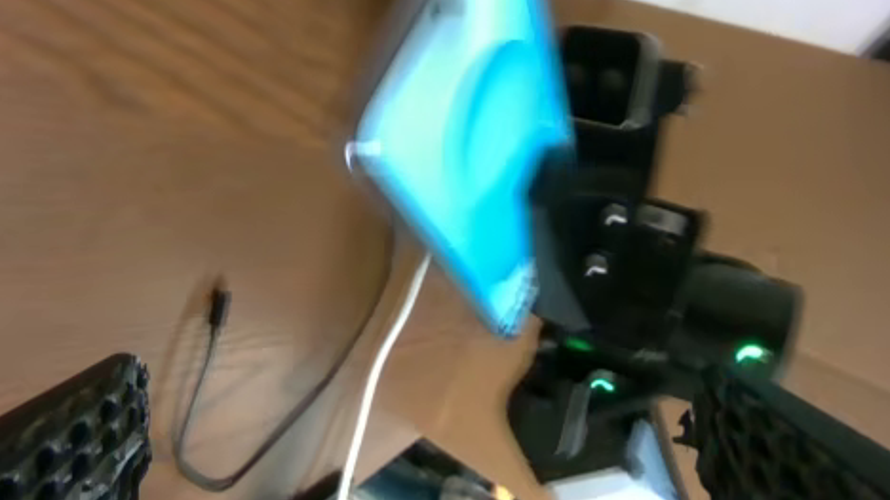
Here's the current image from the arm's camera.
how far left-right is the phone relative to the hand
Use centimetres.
Right 1.1 centimeters
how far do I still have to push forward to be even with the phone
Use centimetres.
~5.4 centimeters
